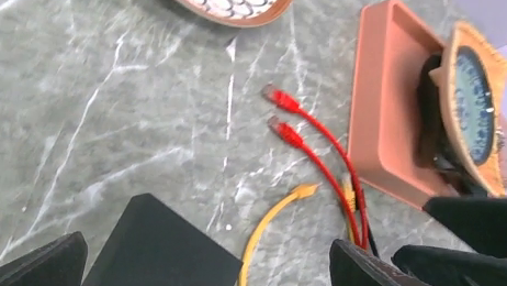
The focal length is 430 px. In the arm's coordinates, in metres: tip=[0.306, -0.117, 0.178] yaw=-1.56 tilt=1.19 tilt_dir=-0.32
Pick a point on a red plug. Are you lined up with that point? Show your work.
Red plug: at (279, 98)
Where the gripper would land if lowered vertically: (51, 259)
Gap right in the image ≈ 0.193 m
Gap up in the image ≈ 0.160 m
Image right, in the arm's axes = (cos(yaw), sin(yaw)) = (cos(-1.56), sin(-1.56)) = (0.011, -1.000)
Image up, in the arm's axes = (-sin(yaw), cos(yaw)) = (1.000, 0.011)
Move = gap right * image right + gap up * image up = 0.193 * (0.011, -1.000) + 0.160 * (1.000, 0.011) = (0.162, -0.191) m
Goal = tip + move = (0.306, -0.117) + (0.162, -0.191) = (0.468, -0.308) m
Length of the move = sqrt(0.162^2 + (-0.191)^2) = 0.250 m
Lined up (within 0.02 m)? 0.250 >= 0.02, so no
